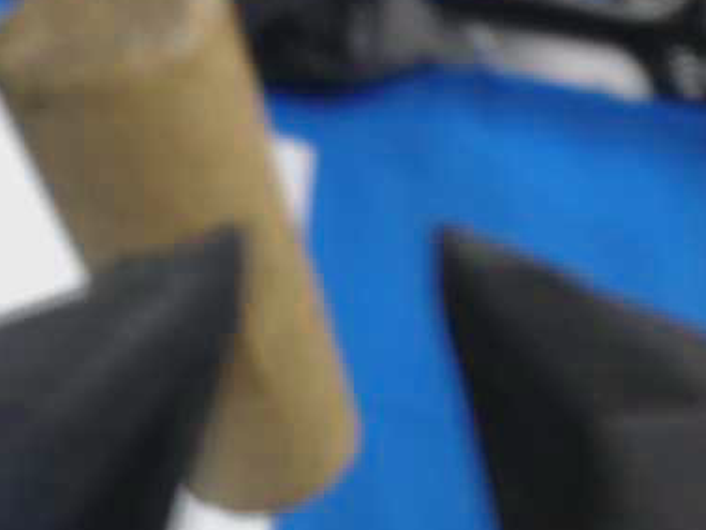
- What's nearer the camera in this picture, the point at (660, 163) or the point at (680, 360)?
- The point at (680, 360) is in front.
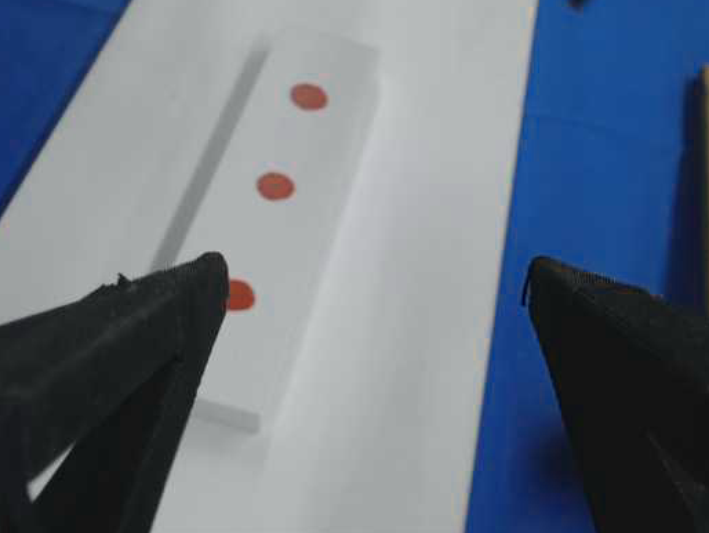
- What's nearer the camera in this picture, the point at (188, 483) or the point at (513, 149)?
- The point at (188, 483) is in front.
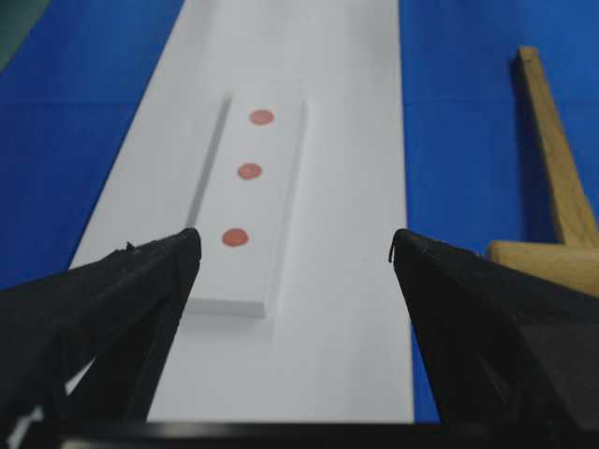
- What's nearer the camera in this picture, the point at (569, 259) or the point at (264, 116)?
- The point at (569, 259) is in front.
